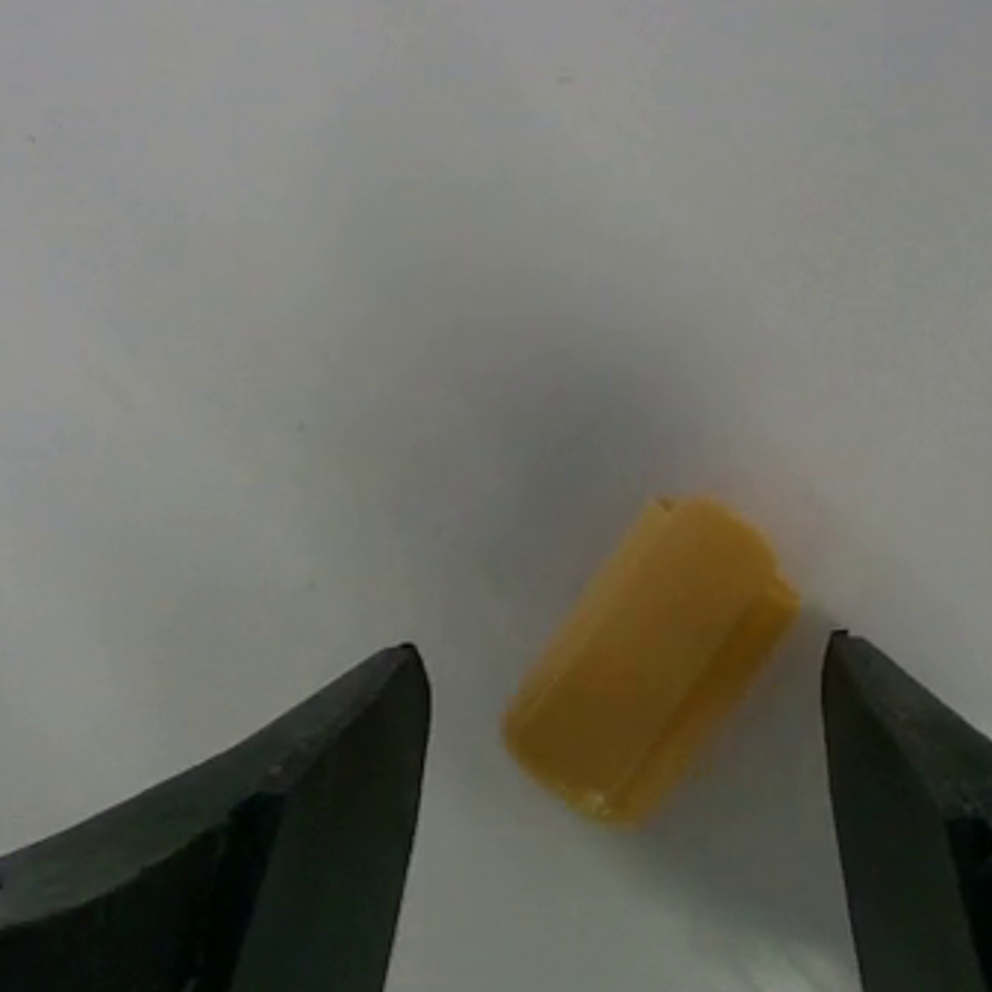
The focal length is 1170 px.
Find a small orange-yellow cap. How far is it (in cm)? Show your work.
Position in the image: (652, 660)
Opposite edges: (553, 790), (753, 524)
Span in pixels = √((753 - 553)² + (790 - 524)²) = 333 px
True span ≈ 4.1 cm
Depth = focal length × true span / span in pixels = 1170 × 4.1 / 333 = 14.4 cm
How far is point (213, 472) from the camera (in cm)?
17.2
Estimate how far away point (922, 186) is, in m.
0.14
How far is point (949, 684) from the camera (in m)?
0.15
